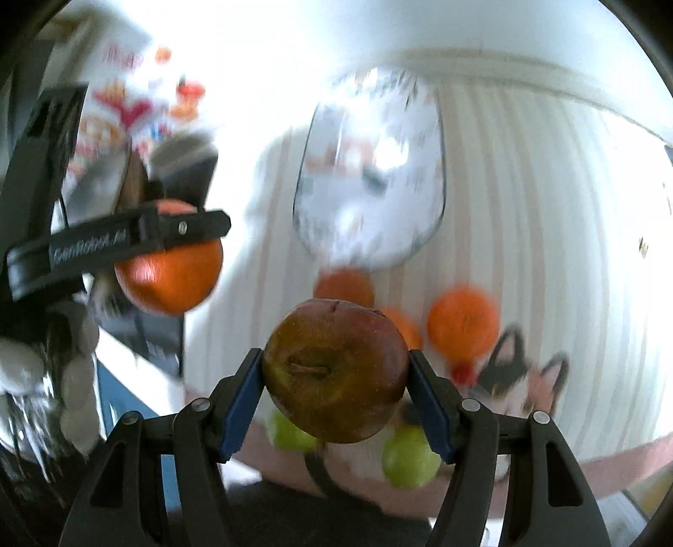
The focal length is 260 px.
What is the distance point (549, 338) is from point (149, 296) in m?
0.335

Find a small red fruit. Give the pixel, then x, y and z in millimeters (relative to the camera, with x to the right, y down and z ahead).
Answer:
[462, 373], at (121, 82, 215)

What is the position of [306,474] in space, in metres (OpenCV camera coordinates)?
(-0.035, 0.233, 0.260)

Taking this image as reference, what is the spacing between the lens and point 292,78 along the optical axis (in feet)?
0.959

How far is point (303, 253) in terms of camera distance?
0.962 feet

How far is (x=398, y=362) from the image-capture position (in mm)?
94

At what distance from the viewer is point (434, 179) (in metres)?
0.228

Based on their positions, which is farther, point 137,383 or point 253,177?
point 137,383

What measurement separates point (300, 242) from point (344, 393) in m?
0.232

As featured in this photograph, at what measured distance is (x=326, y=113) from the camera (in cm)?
28.4

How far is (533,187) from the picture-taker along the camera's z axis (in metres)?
0.202

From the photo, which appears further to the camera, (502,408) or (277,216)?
(277,216)

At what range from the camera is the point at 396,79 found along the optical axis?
0.824 ft

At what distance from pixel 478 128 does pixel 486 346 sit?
9.58 inches

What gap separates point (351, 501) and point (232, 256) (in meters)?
0.355

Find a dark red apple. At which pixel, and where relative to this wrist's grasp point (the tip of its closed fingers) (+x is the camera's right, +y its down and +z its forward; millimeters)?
(337, 370), offset (0, -6, -40)

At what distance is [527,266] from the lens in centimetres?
20.1

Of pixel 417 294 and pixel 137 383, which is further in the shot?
pixel 137 383

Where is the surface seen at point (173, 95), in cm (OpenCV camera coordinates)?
(-28.0, -33.4, 29.3)
